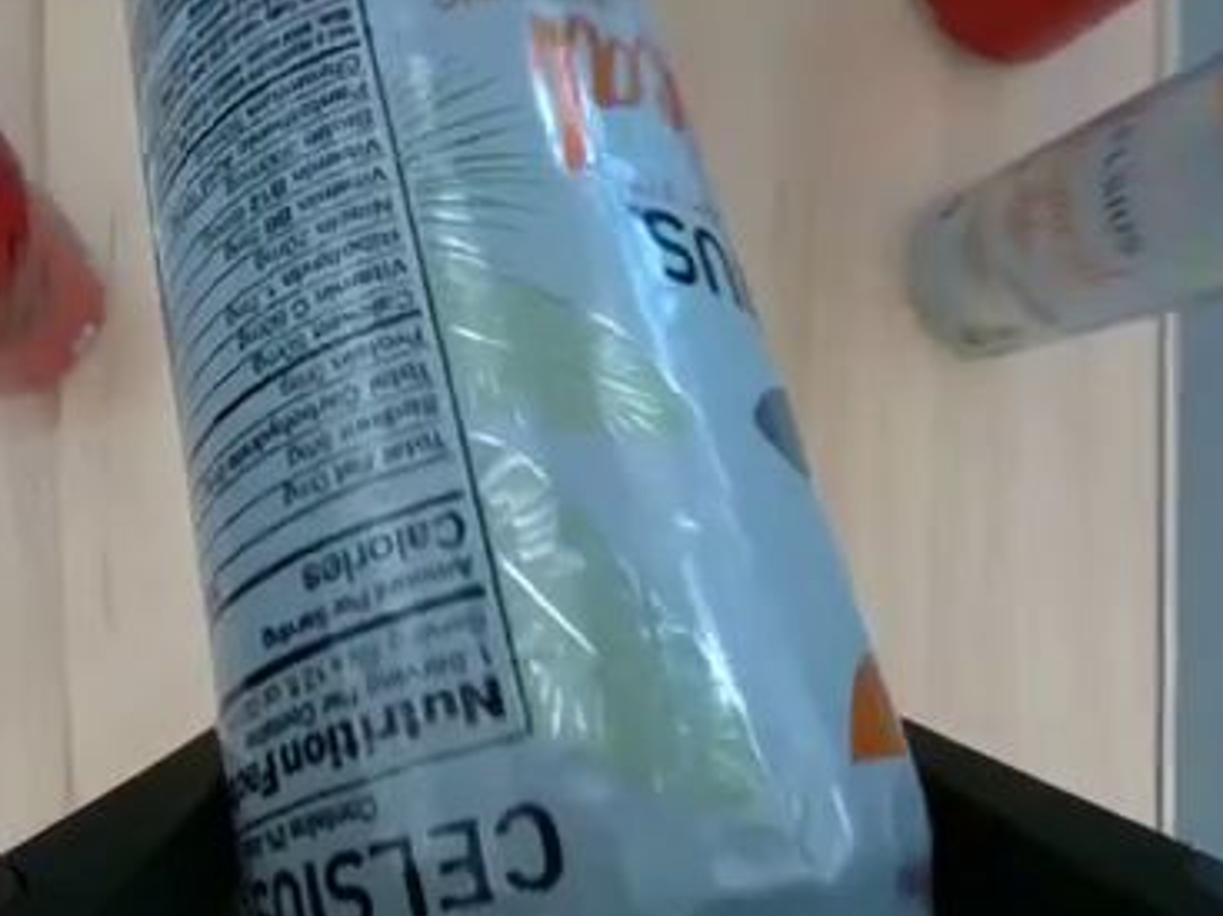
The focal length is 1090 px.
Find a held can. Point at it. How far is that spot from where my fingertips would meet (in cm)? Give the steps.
Where the fingertips would meet: pixel (577, 756), depth ≈ 10.9 cm
Held can: pixel (514, 534), depth ≈ 7.9 cm
Forward = object depth - fingertip depth = 7.9 - 10.9 = -3.0 cm
Right of the fingertips ≈ -0.7 cm
Down from the fingertips ≈ -2.1 cm
Total distance = √(forward² + right² + down²) = √((-3.0)² + (-0.7)² + (-2.1)²) = 3.7 cm
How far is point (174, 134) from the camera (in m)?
0.100
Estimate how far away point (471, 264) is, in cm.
8.4
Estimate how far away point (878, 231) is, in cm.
36.8
